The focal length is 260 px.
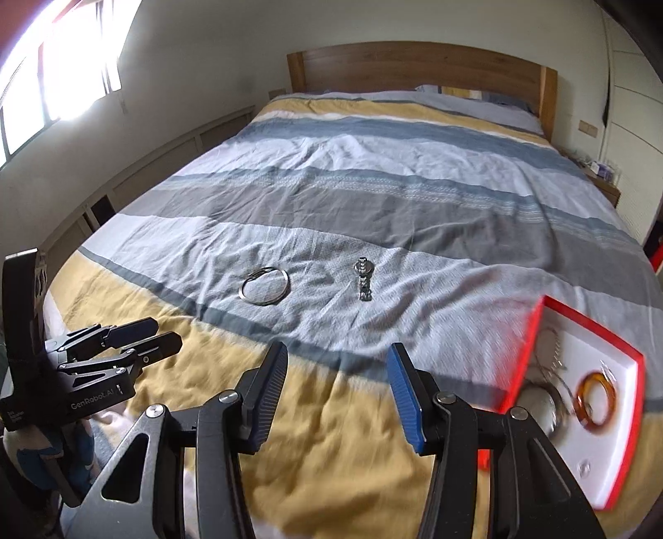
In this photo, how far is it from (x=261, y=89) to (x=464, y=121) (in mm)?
1647

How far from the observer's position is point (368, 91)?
4.418 ft

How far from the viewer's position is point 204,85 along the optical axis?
4.043 ft

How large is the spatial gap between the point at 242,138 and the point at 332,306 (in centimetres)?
111.9

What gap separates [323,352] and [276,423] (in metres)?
0.090

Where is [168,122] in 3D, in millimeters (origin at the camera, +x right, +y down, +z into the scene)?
(-1082, -1022, 1127)

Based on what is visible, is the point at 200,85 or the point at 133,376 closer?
the point at 133,376

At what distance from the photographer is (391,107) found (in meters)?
1.054

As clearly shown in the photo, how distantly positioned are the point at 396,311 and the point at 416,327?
1.27 inches

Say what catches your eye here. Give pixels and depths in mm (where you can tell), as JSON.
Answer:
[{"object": "thin silver bangle", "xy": [244, 294]}, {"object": "red box", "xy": [523, 352], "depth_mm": 206}, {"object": "amber bangle", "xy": [596, 398]}, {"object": "link band", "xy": [364, 278]}, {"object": "striped bedspread", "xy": [456, 265], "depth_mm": 318}, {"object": "bright window", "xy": [70, 66]}]

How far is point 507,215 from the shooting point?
0.386 m

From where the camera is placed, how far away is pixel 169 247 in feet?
1.411

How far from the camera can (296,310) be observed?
1.011 feet

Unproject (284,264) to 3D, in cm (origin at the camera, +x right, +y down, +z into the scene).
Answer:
(-7.5, -2.6, 36.2)

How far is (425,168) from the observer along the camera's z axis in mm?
554

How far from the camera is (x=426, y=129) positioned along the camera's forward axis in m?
0.835

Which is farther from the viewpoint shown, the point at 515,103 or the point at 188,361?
the point at 515,103

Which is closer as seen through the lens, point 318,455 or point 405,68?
point 318,455
